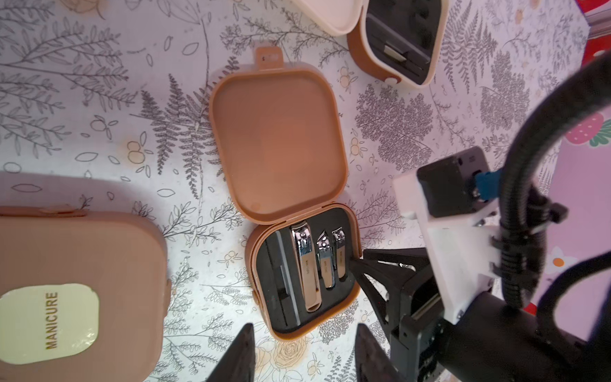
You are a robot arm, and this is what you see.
[request] Which is at less depth: the open case at (x=278, y=143) or the spot at (x=391, y=126)?
(a) the spot at (x=391, y=126)
(b) the open case at (x=278, y=143)
[reply] (b)
[request] Distance of the spot at (x=490, y=175) from the lens?
(a) 0.208 m
(b) 0.115 m
[reply] (b)
[request] What is the distance between the camera and the cream case at (x=325, y=5)?
(a) 0.101 m
(b) 0.175 m
[reply] (b)
[request] If you measured straight from the open case at (x=278, y=143) to the cream case at (x=325, y=5) with a ruler, what would you get?
(a) 0.147 m
(b) 0.099 m
[reply] (b)
[request] Quick one: depth of the spot at (x=275, y=114)?
(a) 0.079 m
(b) 0.185 m
(c) 0.051 m
(d) 0.121 m
[reply] (b)
[request] How far is the spot at (x=275, y=114) from the spot at (x=370, y=9)?
(a) 0.035 m
(b) 0.116 m
(c) 0.064 m
[reply] (b)
